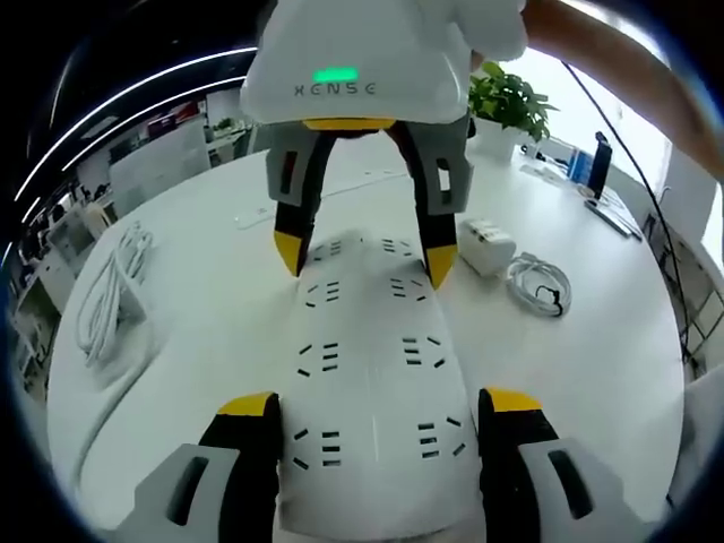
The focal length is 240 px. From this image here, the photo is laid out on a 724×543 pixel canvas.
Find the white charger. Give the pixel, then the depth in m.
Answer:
(490, 246), 0.181 m

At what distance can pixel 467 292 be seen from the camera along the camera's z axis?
187mm

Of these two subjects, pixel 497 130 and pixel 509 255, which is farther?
pixel 497 130

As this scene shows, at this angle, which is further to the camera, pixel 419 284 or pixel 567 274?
pixel 567 274

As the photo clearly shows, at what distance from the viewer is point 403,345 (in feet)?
0.38

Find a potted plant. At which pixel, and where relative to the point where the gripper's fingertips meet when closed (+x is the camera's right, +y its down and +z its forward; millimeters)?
(508, 103), offset (409, -582, 349)

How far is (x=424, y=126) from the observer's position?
99 millimetres

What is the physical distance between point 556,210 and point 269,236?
1.594ft

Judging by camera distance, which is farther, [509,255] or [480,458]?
[509,255]

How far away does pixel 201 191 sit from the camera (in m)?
0.43

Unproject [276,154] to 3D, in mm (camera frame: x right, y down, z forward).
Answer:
(-53, -71, 112)

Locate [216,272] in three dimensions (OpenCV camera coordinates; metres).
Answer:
(-0.160, -0.010, 0.210)

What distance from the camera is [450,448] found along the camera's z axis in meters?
0.08

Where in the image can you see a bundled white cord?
[109, 294]

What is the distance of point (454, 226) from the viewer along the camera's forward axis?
5.43 inches

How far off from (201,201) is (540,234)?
59.1 cm

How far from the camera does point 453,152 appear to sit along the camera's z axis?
0.351 ft

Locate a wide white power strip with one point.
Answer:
[367, 362]

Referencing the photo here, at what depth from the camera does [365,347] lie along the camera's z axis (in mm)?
114

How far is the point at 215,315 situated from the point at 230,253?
0.09 metres

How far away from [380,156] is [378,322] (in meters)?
0.51
